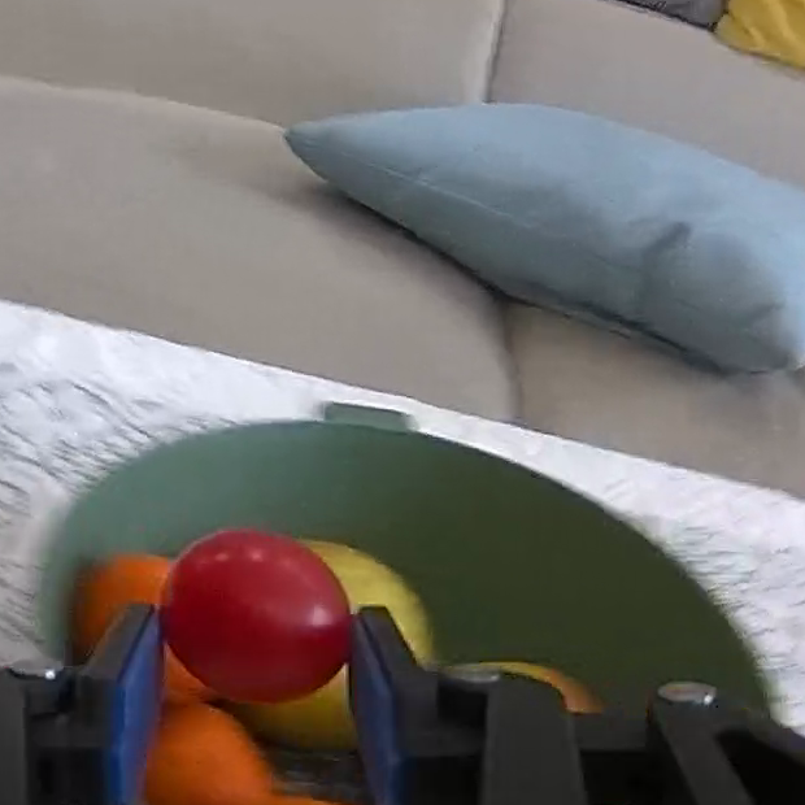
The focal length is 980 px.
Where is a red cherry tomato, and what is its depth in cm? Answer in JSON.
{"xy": [260, 616], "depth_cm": 13.5}
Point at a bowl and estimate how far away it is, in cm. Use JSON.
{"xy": [636, 577], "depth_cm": 28.5}
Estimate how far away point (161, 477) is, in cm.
28.4
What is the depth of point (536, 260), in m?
0.701
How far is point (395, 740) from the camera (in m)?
0.099
